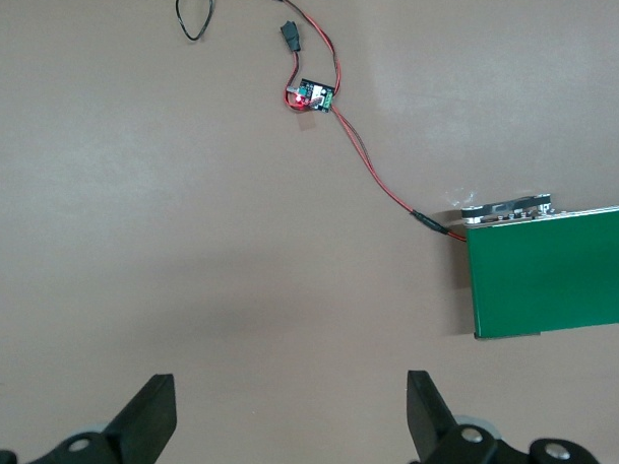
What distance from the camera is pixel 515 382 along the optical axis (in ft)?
1.939

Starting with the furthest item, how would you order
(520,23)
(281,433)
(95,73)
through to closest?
(281,433), (95,73), (520,23)

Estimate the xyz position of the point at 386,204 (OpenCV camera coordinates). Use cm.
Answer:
(11.2, -4.0, 57.0)

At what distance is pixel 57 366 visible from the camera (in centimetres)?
65.9

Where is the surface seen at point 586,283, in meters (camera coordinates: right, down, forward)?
(0.354, 0.066, 0.490)

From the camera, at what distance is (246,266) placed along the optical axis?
0.603 meters

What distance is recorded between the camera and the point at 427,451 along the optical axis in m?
0.118

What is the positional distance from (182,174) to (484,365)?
1.774 ft

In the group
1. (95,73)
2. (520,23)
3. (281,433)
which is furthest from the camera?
(281,433)

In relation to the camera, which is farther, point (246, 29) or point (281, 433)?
point (281, 433)

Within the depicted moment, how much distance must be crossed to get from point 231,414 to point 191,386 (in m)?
0.080

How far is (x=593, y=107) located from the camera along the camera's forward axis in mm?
524

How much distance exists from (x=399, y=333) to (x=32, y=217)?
23.68 inches

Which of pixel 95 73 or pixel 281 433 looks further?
pixel 281 433

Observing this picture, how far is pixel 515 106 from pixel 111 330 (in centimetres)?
69.9

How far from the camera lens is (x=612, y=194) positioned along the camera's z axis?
21.17 inches

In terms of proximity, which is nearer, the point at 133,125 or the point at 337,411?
the point at 133,125

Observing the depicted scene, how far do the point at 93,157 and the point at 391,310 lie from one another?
1.666 feet

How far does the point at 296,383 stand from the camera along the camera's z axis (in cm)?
62.4

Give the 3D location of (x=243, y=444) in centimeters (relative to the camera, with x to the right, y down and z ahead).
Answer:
(-10.9, 35.1, 64.9)

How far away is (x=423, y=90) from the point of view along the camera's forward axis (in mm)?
542

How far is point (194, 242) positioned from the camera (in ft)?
1.985

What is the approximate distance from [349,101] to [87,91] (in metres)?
0.385
